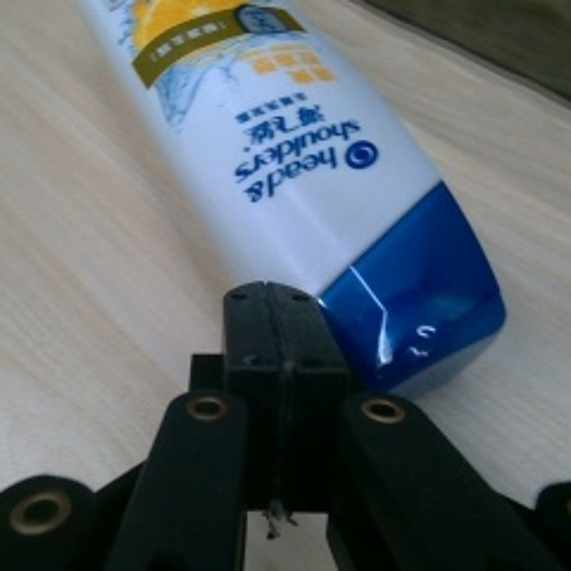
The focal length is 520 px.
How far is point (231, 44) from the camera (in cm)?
13.3
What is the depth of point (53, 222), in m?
0.164
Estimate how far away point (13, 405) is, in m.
0.138
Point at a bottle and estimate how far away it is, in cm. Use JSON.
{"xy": [324, 203], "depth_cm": 11.7}
